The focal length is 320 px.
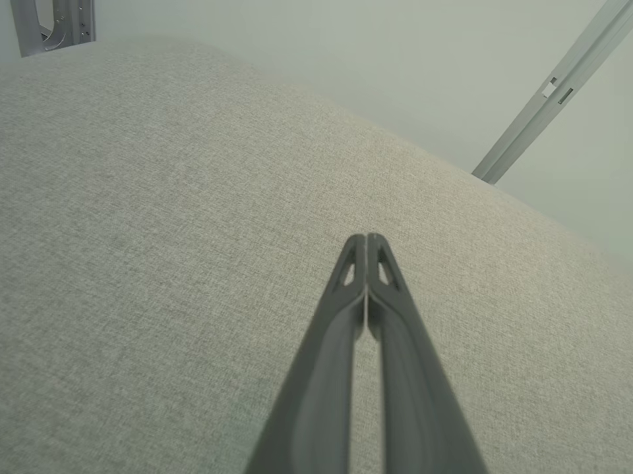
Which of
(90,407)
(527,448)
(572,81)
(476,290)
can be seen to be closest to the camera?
(90,407)

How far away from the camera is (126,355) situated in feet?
0.488

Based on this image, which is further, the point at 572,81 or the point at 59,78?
the point at 572,81

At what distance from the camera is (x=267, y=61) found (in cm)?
65.9

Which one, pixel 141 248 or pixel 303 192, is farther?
pixel 303 192

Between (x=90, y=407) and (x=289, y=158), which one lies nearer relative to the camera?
(x=90, y=407)

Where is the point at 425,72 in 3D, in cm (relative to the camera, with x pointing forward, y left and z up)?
(59.4, -21.1, 32.2)

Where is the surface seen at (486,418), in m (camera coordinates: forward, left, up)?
(0.176, -0.098, -0.106)

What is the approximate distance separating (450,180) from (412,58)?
1.204 feet

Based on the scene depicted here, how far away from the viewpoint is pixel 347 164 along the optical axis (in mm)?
294

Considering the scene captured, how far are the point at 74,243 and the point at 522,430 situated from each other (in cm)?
26.6

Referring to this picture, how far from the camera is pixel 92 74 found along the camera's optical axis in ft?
0.864

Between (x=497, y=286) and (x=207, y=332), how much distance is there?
21.9 centimetres

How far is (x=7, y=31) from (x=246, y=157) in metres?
0.629

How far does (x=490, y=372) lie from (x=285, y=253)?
0.152 meters

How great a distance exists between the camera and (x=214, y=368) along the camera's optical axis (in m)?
0.155

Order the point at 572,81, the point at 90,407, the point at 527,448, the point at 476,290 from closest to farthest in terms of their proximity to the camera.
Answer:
the point at 90,407
the point at 527,448
the point at 476,290
the point at 572,81

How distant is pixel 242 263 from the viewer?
0.192 m

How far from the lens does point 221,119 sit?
27.6 cm

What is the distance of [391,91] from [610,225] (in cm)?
60.4

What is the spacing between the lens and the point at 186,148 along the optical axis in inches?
9.39

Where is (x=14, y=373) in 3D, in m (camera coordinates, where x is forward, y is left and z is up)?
(0.133, 0.116, -0.053)

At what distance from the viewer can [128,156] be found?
0.712ft
